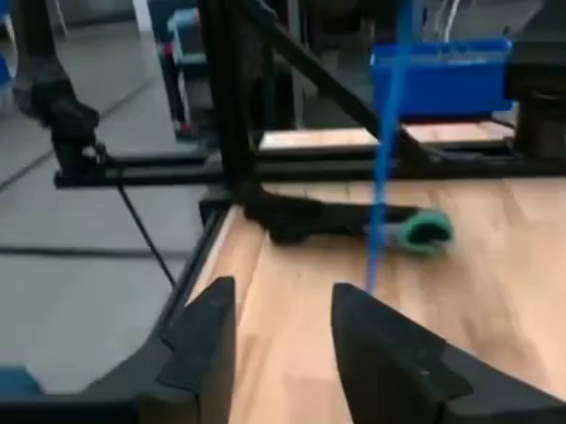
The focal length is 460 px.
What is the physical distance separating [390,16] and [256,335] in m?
3.059

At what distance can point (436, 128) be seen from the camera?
2.324ft

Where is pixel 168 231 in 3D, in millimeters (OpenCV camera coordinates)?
(-498, 86, 1943)

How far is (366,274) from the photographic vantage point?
16.58 inches

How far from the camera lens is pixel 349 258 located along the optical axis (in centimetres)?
44.3

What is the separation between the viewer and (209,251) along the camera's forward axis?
0.477m

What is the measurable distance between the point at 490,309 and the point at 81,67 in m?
5.469

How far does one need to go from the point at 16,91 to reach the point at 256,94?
7.008 ft

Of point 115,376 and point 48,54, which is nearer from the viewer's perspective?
point 115,376

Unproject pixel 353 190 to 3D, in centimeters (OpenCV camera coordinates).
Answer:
(8.4, -2.5, 56.1)

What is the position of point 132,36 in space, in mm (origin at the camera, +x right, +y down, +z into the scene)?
(-1949, -2273, 5803)

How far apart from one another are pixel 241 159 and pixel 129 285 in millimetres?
1228

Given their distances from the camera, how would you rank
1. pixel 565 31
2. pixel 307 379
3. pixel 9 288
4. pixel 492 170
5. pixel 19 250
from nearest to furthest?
pixel 307 379 < pixel 565 31 < pixel 492 170 < pixel 9 288 < pixel 19 250

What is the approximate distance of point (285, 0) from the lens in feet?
7.452

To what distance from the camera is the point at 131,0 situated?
5553 millimetres

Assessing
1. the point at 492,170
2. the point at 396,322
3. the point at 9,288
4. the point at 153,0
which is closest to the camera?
the point at 396,322

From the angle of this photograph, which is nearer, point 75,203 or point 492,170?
point 492,170

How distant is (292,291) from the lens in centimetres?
40.8

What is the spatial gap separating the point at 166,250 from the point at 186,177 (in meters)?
1.269

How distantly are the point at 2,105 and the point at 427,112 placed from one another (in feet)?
12.752

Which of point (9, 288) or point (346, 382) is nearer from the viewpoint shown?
point (346, 382)

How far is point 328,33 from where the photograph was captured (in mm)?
3289

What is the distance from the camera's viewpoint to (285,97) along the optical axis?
8.670 feet
